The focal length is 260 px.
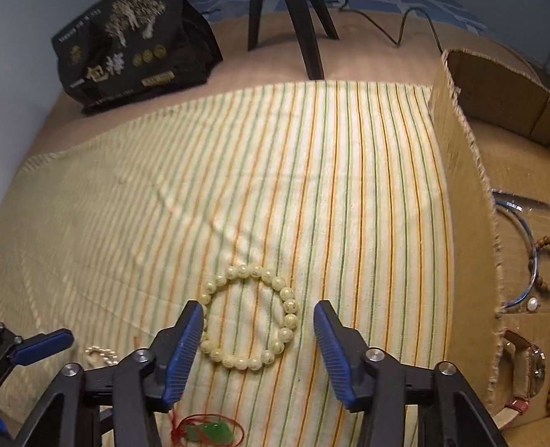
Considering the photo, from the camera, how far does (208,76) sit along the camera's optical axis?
0.259 meters

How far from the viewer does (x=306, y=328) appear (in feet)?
0.416

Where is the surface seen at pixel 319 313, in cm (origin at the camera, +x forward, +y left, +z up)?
(10.8, -2.0, -4.0)

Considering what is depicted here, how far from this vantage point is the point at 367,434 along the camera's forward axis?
0.142 ft

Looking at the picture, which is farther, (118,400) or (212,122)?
(212,122)

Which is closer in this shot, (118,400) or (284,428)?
(118,400)

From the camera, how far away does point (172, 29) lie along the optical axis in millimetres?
195

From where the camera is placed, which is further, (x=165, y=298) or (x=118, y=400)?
(x=165, y=298)

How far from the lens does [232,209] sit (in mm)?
166

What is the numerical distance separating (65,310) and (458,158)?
307mm

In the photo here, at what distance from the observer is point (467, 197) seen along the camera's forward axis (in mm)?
100

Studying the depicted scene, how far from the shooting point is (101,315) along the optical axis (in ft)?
0.492

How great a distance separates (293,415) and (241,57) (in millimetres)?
351

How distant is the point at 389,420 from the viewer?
4.6 cm

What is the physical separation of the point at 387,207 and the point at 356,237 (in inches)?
1.15

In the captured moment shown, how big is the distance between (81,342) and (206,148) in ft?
0.623

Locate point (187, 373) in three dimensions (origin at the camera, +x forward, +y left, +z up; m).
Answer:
(0.082, 0.033, -0.057)

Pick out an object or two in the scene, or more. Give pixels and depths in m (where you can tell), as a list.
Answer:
- cream bead bracelet (249, 323)
- box (467, 196): 0.101 m
